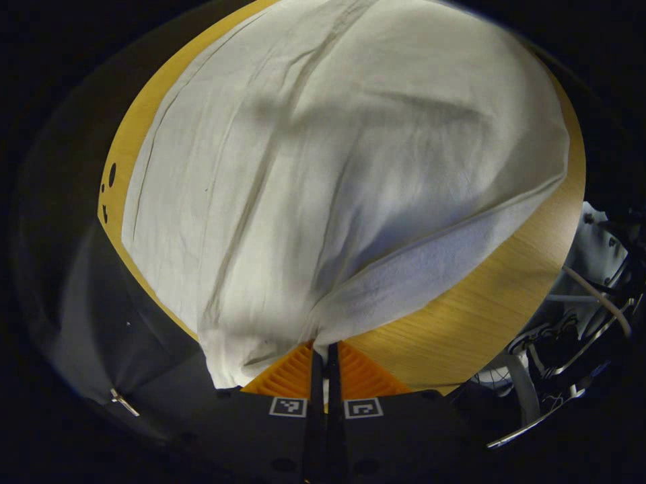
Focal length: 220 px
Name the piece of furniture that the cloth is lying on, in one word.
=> Table
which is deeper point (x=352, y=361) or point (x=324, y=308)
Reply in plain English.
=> Point (x=324, y=308) is the farther one.
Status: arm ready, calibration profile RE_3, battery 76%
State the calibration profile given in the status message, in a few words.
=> Profile RE_3
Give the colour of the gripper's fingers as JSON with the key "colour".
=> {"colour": "orange"}
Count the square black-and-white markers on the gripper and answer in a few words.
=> Two markers
